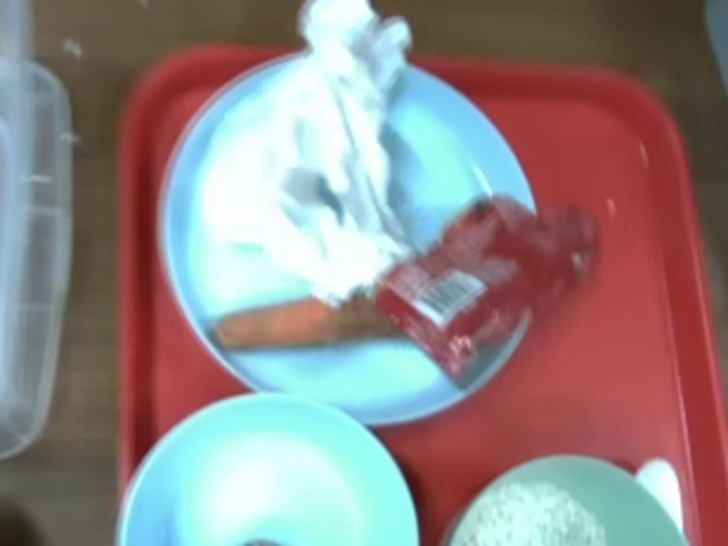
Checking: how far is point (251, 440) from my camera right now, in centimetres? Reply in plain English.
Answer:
The depth is 35.0 cm.
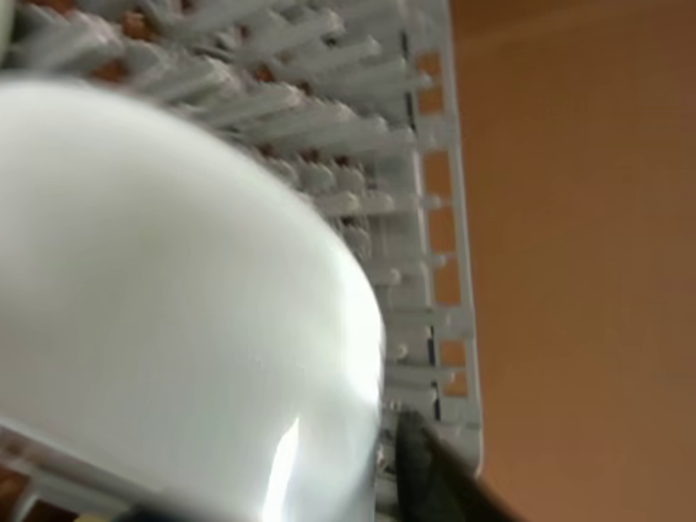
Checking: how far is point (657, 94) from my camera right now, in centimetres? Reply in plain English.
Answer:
The depth is 48.5 cm.
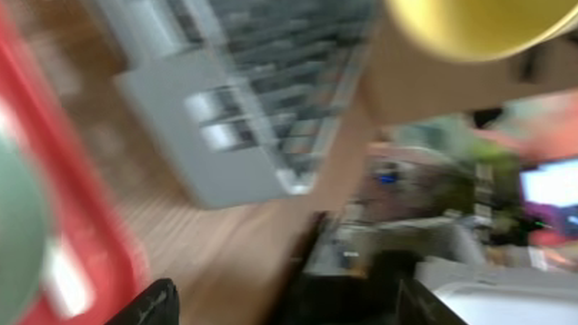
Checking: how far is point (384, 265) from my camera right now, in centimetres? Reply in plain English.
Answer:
The depth is 51.3 cm.
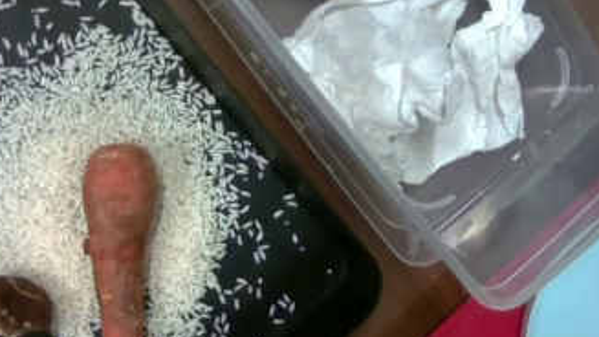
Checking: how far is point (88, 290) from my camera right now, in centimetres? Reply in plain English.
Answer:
The depth is 33.2 cm.
